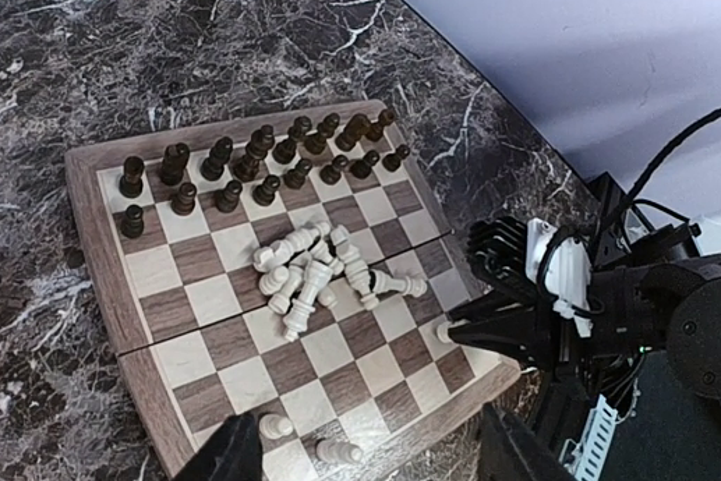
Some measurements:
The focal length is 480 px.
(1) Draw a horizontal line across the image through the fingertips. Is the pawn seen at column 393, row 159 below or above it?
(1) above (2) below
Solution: 1
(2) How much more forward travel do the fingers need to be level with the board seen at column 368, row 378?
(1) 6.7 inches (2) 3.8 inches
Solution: 1
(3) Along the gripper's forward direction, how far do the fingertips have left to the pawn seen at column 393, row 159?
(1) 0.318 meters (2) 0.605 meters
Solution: 1
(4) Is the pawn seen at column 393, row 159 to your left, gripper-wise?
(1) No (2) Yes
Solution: 1
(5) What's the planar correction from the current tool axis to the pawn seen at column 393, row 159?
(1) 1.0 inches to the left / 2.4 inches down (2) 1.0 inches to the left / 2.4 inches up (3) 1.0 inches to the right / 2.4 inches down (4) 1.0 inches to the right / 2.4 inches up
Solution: 3
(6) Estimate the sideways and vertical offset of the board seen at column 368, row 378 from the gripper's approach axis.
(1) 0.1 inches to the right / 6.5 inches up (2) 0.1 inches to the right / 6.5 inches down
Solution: 2
